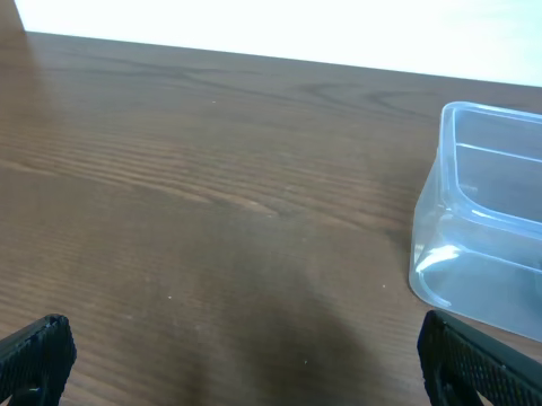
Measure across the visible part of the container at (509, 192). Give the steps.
Physical span ~ 15.7 cm
Opposite edges: (498, 326), (534, 114)
Span in pixels = sqrt((534 - 498)**2 + (326 - 114)**2) = 215 px
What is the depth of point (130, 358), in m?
0.23
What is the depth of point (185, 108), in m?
0.46
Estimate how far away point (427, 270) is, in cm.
24.6
